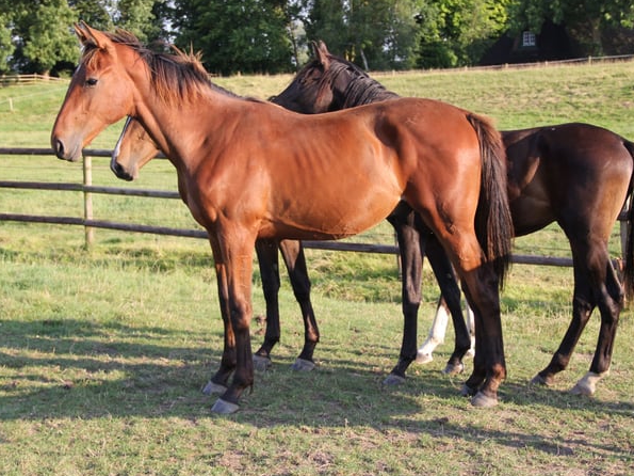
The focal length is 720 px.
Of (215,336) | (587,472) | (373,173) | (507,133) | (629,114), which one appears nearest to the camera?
(587,472)

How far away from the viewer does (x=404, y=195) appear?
14.7 ft

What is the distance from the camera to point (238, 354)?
459 cm

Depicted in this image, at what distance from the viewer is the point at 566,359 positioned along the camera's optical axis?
197 inches

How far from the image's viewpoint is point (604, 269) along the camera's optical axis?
4.85 m

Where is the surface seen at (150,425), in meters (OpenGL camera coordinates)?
(-0.96, -1.07, -4.19)

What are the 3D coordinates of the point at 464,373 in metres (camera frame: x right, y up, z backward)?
(1.07, -0.98, -5.32)

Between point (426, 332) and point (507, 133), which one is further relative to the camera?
point (426, 332)

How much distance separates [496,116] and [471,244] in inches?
862

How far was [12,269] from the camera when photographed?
861cm

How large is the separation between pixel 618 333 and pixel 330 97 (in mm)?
3209

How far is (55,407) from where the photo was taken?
14.8 feet

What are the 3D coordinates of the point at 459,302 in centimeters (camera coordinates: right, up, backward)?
(102, -46, -520)

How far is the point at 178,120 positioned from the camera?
15.0ft

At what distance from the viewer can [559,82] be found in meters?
30.0

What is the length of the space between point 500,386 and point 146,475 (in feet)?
8.15

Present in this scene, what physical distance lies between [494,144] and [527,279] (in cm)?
442

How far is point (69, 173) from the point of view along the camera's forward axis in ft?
61.2

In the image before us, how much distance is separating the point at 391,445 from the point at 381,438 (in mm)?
122

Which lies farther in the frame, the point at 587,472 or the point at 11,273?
the point at 11,273

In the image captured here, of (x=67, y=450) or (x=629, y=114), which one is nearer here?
(x=67, y=450)

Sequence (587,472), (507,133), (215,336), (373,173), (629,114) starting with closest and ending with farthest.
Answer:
(587,472)
(373,173)
(507,133)
(215,336)
(629,114)

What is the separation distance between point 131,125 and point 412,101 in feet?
6.20
